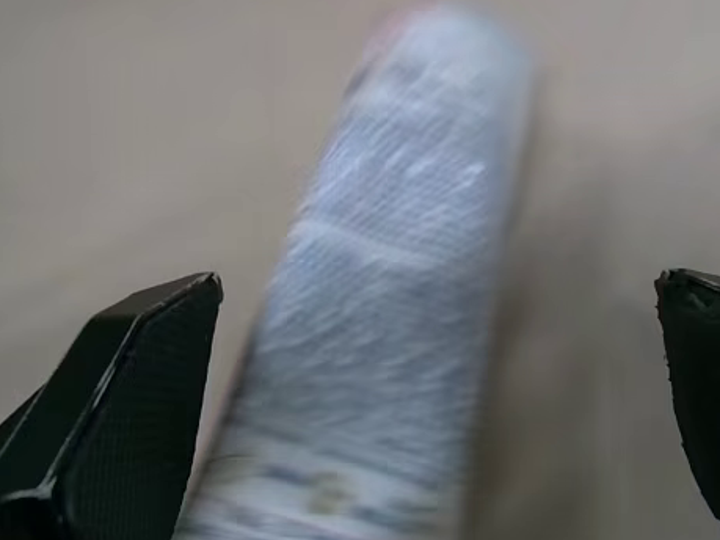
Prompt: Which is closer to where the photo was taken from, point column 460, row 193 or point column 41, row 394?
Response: Point column 41, row 394

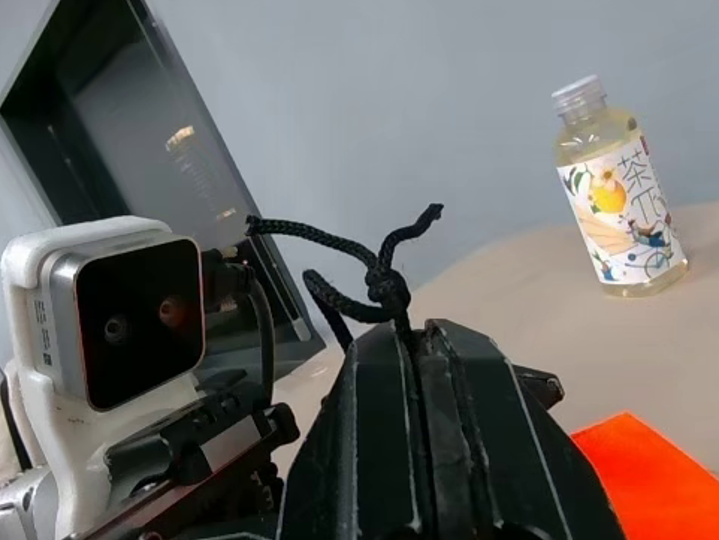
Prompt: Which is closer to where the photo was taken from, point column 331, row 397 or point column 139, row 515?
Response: Point column 331, row 397

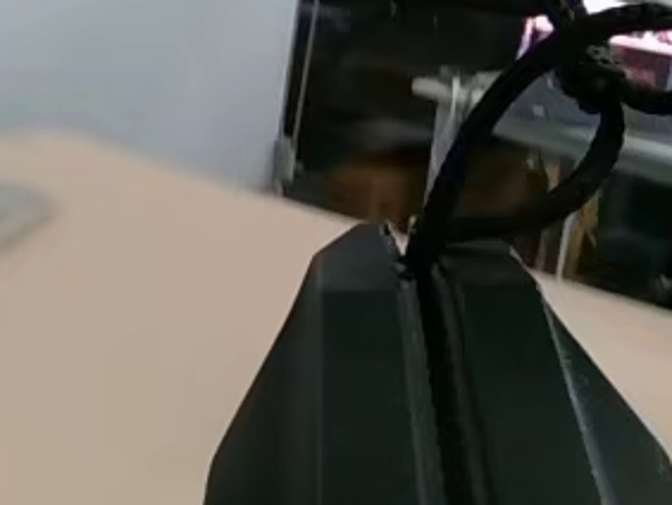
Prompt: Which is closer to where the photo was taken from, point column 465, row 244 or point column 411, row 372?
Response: Point column 411, row 372

